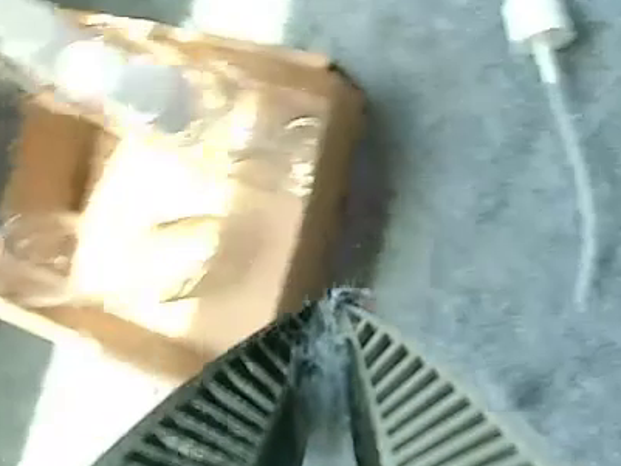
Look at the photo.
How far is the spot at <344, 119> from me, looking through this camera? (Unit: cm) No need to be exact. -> 29
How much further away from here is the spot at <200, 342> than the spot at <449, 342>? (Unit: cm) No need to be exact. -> 5
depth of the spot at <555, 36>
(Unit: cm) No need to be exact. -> 28
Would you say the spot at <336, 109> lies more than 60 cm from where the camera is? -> no
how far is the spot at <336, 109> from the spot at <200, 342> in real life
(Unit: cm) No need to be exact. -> 13
